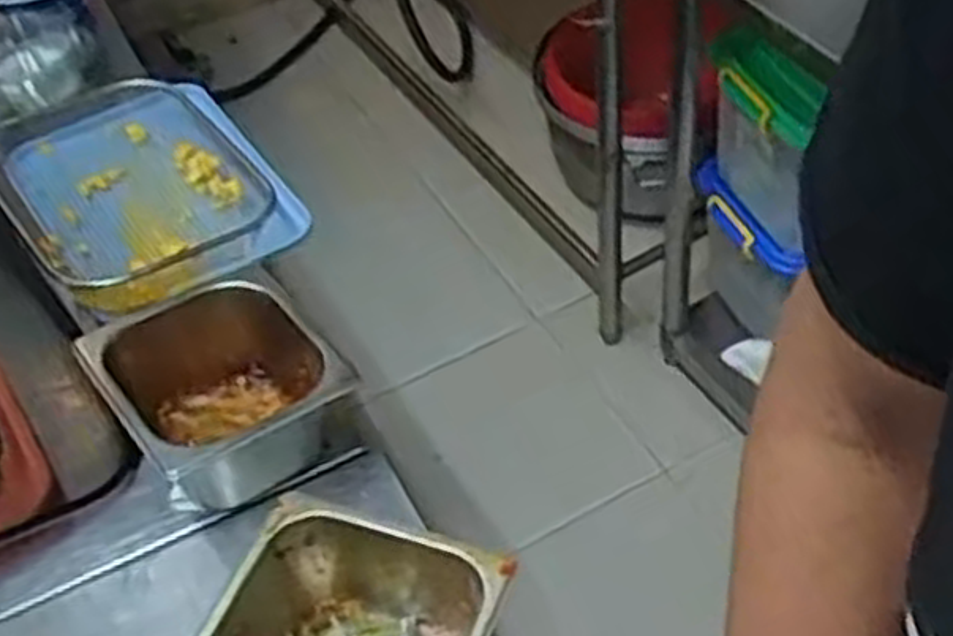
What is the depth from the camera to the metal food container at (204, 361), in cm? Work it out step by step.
Edge pixels: (168, 302), (287, 483)
Actual size across the view ≈ 17.0 cm
Size in pixels = √((287 − 168)² + (483 − 302)²) = 217 px
Focal length ≈ 1160 px
Distance = focal length × actual size / size in pixels = 1160 × 17.0 / 217 = 90.9 cm
